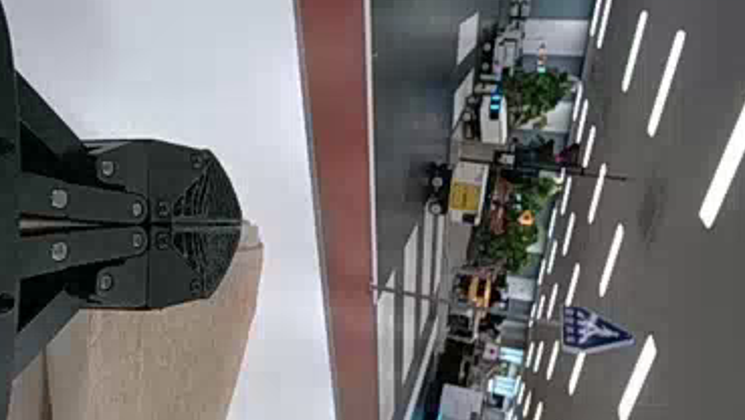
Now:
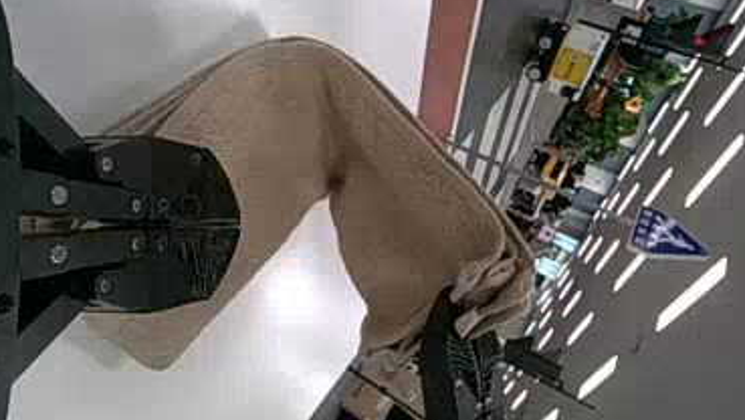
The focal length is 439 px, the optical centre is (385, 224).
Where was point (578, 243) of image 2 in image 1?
[523, 353]
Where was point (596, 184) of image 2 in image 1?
[521, 292]
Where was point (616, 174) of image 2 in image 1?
[535, 279]
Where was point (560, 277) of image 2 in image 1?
[517, 393]
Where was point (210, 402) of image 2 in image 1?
out of view
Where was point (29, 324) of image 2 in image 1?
on the gripper
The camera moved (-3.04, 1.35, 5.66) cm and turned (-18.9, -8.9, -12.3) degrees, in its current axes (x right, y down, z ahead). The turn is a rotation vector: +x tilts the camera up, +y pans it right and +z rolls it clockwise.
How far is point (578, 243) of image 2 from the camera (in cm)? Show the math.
In image 1: (523, 353)
Lens distortion: small
Corrected for the turn = (523, 353) rotated by (18.9, 8.9, 12.3) degrees = (577, 242)
Parallax in x = 577 - 578 = -1 px, too small to triangulate
Depth ≈ 815.3 cm
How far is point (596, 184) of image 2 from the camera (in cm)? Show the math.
In image 1: (521, 292)
Lens distortion: small
Corrected for the turn = (521, 292) rotated by (18.9, 8.9, 12.3) degrees = (596, 183)
Parallax in y = 183 - 184 = -1 px, too small to triangulate
Depth ≈ 842.3 cm
